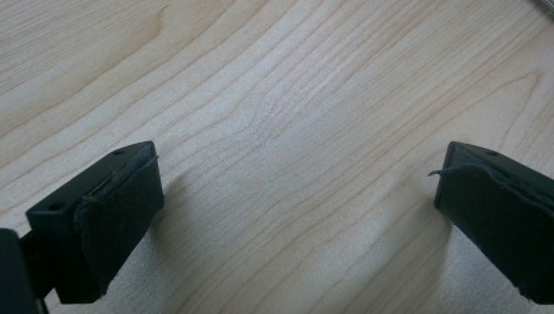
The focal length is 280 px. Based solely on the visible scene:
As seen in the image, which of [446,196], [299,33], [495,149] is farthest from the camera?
[299,33]

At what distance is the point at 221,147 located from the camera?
0.105 metres

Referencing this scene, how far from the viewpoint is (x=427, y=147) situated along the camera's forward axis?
0.349 ft

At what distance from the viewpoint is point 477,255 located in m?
0.091

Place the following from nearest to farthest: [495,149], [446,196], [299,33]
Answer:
[446,196], [495,149], [299,33]

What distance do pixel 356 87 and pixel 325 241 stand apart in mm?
63

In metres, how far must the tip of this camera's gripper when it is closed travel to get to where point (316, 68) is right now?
0.041

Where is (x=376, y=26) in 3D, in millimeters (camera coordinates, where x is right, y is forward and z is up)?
(46, 130, 60)

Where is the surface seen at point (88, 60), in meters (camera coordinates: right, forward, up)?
(-0.081, 0.121, 0.041)

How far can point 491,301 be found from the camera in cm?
8.6

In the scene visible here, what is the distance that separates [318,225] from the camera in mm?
94

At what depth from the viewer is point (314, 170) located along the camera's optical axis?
0.102m

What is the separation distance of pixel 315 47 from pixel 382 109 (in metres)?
0.040

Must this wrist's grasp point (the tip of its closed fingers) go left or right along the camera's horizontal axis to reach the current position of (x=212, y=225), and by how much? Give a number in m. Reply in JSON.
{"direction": "left", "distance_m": 0.031}

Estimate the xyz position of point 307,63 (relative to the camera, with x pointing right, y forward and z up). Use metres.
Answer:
(0.013, 0.121, 0.040)

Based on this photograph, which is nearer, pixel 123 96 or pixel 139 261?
pixel 139 261

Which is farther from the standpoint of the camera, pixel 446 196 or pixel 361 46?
pixel 361 46

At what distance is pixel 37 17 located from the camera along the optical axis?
130 mm

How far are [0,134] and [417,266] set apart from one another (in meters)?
0.156

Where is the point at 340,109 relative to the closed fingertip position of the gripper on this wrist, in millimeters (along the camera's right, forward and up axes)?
(15, 1, 21)

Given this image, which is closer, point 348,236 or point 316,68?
point 348,236

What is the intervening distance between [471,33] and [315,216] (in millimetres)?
113

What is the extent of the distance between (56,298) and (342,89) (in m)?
0.116

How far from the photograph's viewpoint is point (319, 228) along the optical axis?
9.4 cm

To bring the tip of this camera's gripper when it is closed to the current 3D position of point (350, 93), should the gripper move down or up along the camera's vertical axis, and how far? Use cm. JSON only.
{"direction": "up", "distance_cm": 2.8}

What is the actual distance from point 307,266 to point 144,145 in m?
0.061

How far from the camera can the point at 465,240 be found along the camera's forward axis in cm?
9.3
